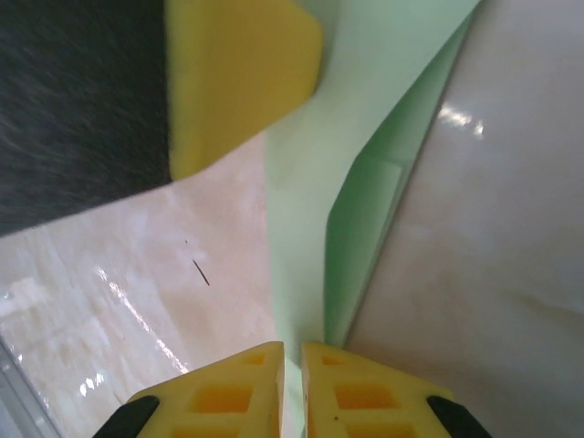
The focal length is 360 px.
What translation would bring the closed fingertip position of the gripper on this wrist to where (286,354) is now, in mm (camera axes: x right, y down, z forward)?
(-2, 3, 10)

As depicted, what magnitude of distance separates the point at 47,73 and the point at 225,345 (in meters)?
0.098

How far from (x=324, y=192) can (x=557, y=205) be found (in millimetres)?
46

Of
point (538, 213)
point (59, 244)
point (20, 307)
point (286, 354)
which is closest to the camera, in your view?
point (538, 213)

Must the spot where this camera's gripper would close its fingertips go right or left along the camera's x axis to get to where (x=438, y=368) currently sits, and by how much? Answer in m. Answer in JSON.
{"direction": "right", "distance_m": 0.032}

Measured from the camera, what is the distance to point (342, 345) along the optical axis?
0.304 ft

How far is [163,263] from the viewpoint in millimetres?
129

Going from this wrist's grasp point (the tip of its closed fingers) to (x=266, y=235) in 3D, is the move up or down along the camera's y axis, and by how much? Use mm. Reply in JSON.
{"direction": "up", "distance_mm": 32}

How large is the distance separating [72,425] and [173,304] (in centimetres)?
15.0

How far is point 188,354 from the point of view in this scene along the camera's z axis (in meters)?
0.132

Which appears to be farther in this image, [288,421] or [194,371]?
[288,421]

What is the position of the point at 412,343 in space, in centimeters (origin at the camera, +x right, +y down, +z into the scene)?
(2.8, 2.8, 8.3)

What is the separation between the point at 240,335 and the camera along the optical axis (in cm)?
11.4

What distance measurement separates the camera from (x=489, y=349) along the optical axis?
0.074 meters

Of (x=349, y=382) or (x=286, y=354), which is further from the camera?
(x=286, y=354)

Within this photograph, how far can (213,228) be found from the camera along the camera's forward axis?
11.2 cm

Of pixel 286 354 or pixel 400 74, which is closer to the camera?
pixel 400 74

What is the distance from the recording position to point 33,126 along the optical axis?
42 millimetres

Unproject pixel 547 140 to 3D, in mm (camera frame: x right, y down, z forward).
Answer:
(44, -14, 62)

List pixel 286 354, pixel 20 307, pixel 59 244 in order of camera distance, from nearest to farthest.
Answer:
pixel 286 354
pixel 59 244
pixel 20 307

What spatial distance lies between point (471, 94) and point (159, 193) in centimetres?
9.8

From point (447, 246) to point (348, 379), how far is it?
34 mm

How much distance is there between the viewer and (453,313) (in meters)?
0.077

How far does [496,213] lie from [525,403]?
0.040 meters

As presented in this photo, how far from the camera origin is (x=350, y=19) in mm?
75

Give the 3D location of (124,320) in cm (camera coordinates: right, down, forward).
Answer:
(-7.2, 4.2, 15.3)

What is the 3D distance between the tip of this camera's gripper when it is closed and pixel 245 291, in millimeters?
26
